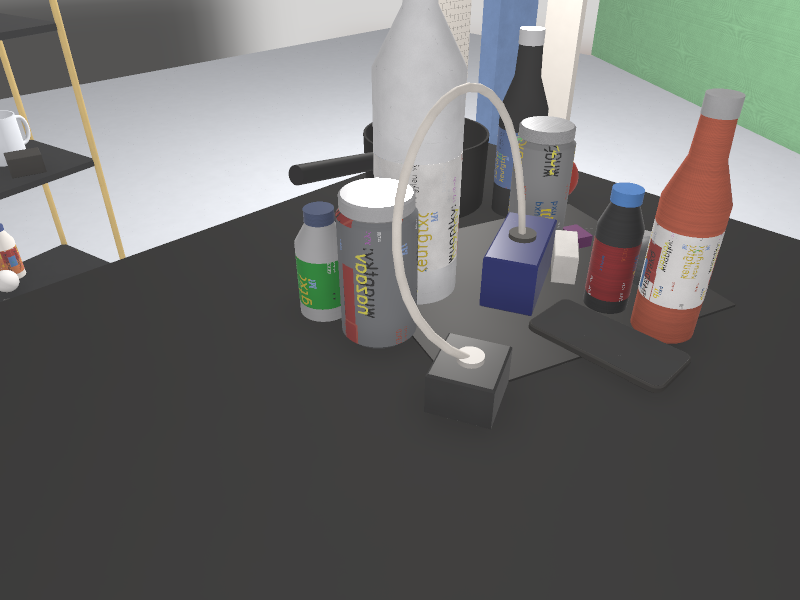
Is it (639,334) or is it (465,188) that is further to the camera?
(465,188)

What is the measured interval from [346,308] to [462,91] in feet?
0.719

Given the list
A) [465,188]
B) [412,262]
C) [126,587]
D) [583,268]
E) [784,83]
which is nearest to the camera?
[126,587]

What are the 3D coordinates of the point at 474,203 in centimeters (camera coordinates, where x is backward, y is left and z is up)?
(-86.6, -10.1, 13.1)

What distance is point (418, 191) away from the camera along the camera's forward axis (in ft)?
1.988

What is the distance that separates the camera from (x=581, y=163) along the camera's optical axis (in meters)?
3.271

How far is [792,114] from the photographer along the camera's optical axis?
11.154 feet

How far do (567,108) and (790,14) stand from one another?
3.939 ft

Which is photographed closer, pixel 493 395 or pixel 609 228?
pixel 493 395

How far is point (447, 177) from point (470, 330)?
152mm

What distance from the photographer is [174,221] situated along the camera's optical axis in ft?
8.886

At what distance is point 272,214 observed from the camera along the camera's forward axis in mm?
866

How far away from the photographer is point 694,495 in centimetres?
46.9

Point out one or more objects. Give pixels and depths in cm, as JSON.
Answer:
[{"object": "jar", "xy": [373, 262], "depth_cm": 55.4}]

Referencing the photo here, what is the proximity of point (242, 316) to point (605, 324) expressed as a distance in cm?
36.8

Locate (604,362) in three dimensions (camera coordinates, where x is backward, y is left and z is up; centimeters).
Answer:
(-58.3, -18.7, -5.7)

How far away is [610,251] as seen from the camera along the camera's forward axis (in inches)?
24.64

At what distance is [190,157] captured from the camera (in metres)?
3.338
